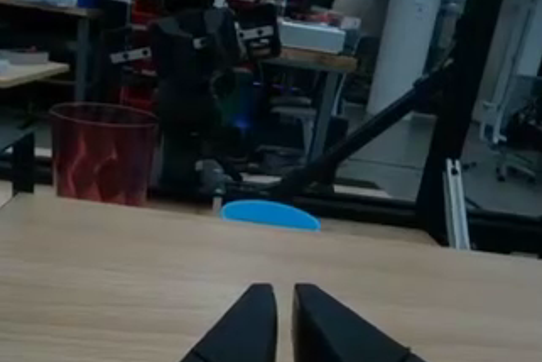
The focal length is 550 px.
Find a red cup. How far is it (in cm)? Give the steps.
Location: (102, 132)
Endpoints: (52, 146), (153, 158)
Size in the image = sqrt((153 - 52)**2 + (158 - 146)**2) = 102 px
Actual size ~ 8.2 cm
Depth = focal length * actual size / size in the image = 550 * 8.2 / 102 = 44.2 cm
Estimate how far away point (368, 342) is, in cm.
7.7
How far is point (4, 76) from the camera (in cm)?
201.9
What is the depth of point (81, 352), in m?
0.171
